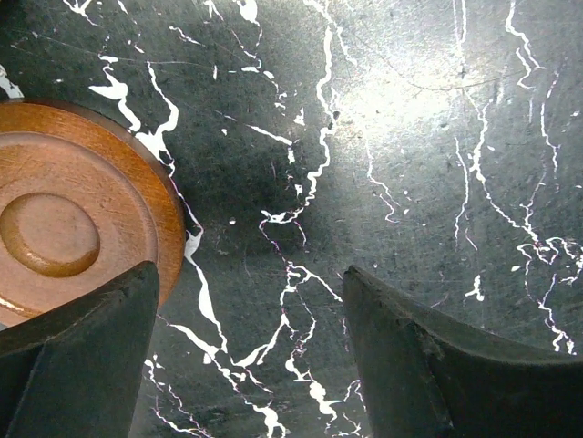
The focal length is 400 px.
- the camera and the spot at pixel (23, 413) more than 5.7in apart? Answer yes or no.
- No
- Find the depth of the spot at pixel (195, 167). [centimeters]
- Estimated at 15.7cm.
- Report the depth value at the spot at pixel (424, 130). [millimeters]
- Maybe 161mm.
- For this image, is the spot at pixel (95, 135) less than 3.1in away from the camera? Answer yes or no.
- No
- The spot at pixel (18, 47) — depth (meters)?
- Around 0.130m.
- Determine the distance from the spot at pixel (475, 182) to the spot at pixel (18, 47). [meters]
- Just about 0.185m.
